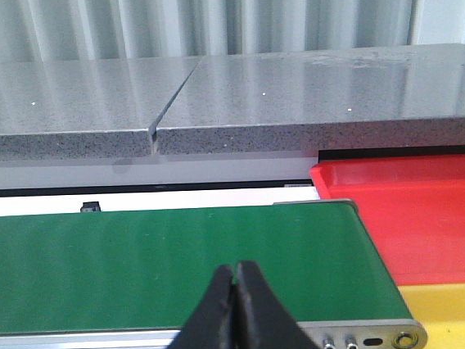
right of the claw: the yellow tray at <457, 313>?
Yes.
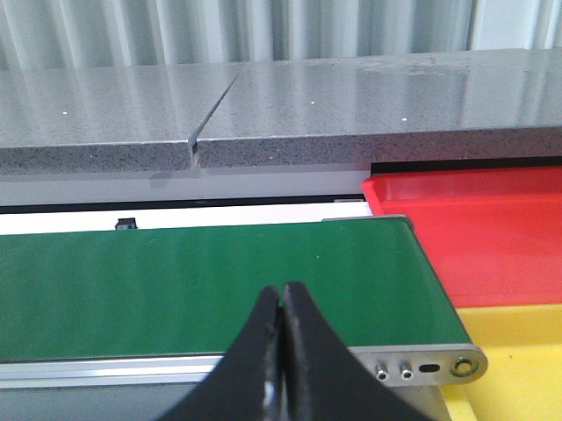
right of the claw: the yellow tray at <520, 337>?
Yes.
